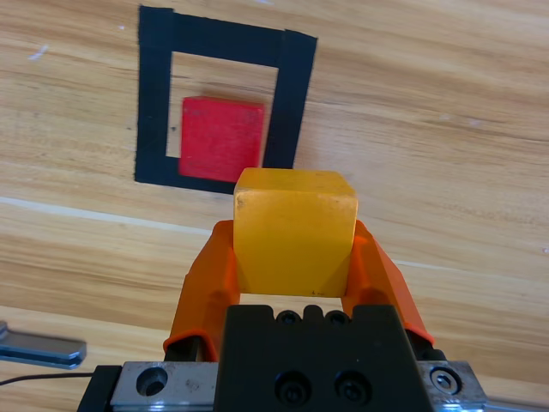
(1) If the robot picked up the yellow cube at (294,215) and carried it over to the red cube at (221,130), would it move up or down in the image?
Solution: up
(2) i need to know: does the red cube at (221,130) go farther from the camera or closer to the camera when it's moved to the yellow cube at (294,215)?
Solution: closer
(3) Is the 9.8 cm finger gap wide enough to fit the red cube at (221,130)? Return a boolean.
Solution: true
